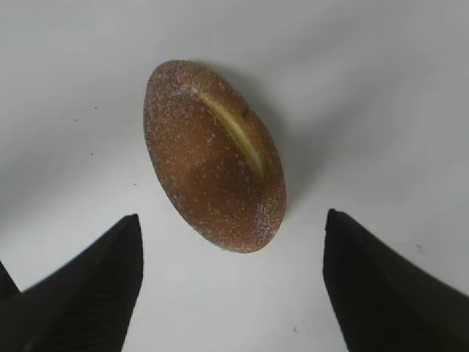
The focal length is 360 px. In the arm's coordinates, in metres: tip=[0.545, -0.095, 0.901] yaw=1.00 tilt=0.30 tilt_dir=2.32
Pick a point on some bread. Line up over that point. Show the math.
Bread: at (208, 160)
Where the gripper would land: (222, 200)
Gap right in the picture ≈ -0.007 m
Gap up in the picture ≈ 0.020 m
Picture right, in the arm's axes = (cos(yaw), sin(yaw)) = (cos(1.00), sin(1.00)) = (0.540, 0.841)
Picture up, in the arm's axes = (-sin(yaw), cos(yaw)) = (-0.841, 0.540)
Move = gap right · picture right + gap up · picture up = -0.007 · (0.540, 0.841) + 0.020 · (-0.841, 0.540) = (-0.021, 0.005) m
Target = tip + move = (0.545, -0.095) + (-0.021, 0.005) = (0.524, -0.090) m
Distance to move = √((-0.021)² + 0.005²) = 0.022 m
Already lined up (within 0.02 m)? 0.022 ≥ 0.02, so no
